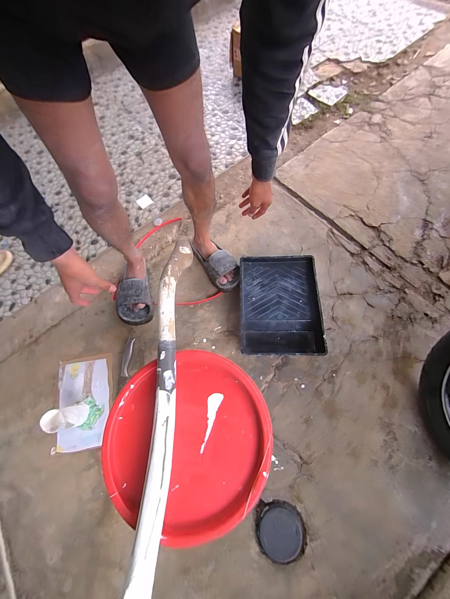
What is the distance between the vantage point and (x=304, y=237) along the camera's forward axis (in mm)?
941

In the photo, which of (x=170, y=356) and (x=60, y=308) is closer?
(x=170, y=356)

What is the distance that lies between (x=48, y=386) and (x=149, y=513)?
663mm

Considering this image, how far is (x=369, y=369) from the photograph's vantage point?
0.751 m

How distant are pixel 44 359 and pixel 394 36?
219.8cm

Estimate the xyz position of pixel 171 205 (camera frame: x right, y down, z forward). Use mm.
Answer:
(-241, -425, 1027)

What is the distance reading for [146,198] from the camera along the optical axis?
104.6 centimetres

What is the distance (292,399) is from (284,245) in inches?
23.00

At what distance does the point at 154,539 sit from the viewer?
332mm

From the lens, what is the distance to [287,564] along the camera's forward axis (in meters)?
0.588

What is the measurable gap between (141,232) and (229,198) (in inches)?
16.56

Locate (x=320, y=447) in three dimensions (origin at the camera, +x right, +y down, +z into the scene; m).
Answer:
(0.288, 0.445, 0.683)

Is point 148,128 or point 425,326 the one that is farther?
point 148,128

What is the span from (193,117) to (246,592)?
3.643 feet

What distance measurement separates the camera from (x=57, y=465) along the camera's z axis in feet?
2.303

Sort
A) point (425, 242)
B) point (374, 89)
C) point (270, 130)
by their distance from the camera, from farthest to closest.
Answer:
point (374, 89) > point (425, 242) > point (270, 130)

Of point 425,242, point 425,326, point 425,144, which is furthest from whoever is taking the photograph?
point 425,144

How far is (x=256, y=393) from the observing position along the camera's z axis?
0.427m

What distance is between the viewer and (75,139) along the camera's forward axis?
1.287ft

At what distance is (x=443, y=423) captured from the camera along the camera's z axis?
0.639m

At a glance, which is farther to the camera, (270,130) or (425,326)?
(425,326)

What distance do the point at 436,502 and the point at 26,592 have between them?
110.3 centimetres

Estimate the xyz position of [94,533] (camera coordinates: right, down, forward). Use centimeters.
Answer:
(-36.4, 65.3, 63.2)
